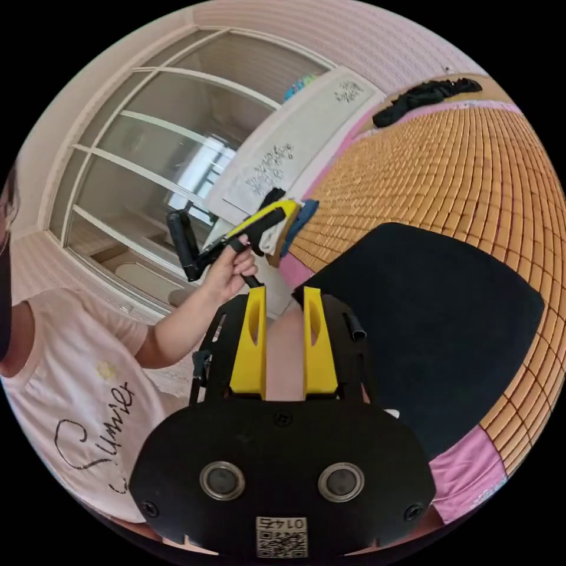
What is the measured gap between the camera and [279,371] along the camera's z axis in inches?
14.69

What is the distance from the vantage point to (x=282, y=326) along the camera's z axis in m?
0.458

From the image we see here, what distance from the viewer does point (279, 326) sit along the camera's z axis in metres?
0.462

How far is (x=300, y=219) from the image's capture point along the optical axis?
834mm
